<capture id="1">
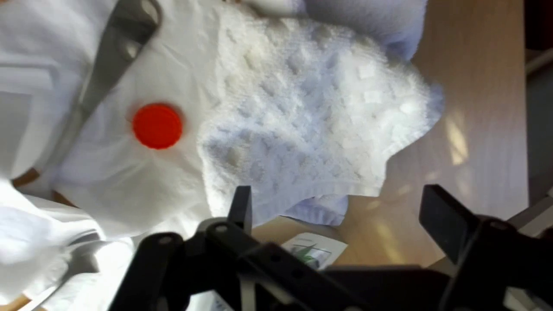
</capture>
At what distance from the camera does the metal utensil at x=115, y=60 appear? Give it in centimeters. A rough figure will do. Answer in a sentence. The depth is 20 centimetres.
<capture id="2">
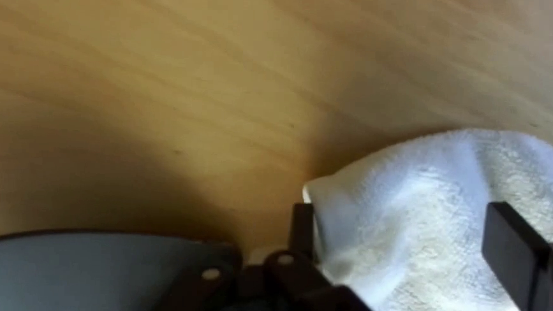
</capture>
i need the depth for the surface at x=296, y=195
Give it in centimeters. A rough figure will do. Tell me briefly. Estimated at 20 centimetres.
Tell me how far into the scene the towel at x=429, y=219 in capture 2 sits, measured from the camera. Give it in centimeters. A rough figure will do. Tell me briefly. About 17 centimetres.
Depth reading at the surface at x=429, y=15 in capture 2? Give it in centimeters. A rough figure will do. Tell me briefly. About 18 centimetres.
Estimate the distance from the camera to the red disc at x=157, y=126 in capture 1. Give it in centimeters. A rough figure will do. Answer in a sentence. It's roughly 23 centimetres from the lens.
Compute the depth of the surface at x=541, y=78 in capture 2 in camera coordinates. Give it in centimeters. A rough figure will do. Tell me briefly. Approximately 20 centimetres.
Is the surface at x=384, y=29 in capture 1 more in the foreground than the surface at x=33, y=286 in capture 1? yes
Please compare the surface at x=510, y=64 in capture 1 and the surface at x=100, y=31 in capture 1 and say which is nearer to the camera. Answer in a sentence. The surface at x=100, y=31 in capture 1 is the nearer one.
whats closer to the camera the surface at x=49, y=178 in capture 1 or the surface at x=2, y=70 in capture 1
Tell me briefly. The surface at x=2, y=70 in capture 1.
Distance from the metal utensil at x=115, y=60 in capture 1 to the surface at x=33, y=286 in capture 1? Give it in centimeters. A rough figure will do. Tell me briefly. Approximately 18 centimetres.
